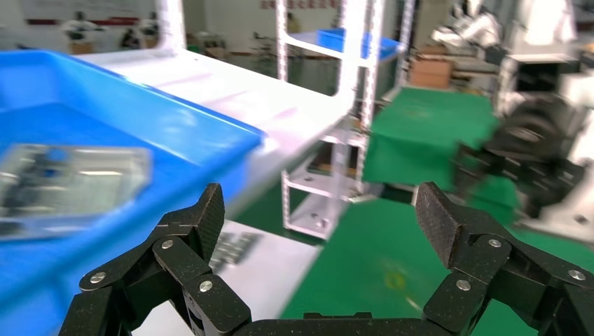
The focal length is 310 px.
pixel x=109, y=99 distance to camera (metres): 0.391
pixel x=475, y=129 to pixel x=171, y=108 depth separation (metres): 1.081
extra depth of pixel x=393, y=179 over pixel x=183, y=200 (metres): 1.145
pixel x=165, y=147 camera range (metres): 0.374
